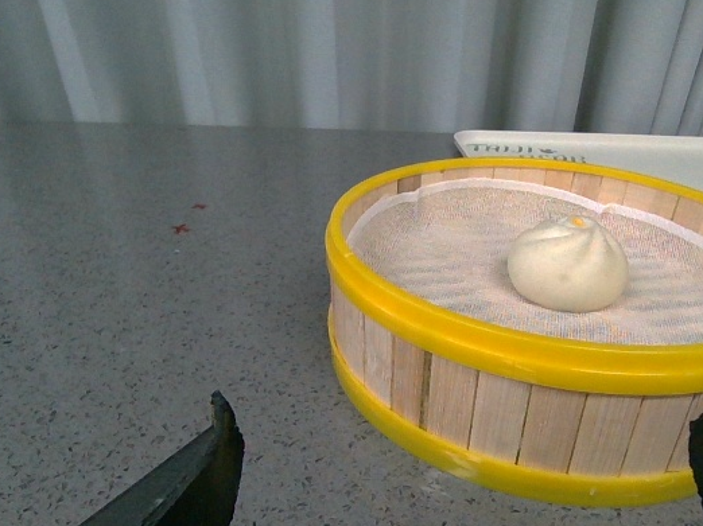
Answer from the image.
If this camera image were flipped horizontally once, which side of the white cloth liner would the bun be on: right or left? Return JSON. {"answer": "left"}
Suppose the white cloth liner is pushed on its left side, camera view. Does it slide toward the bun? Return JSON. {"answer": "yes"}
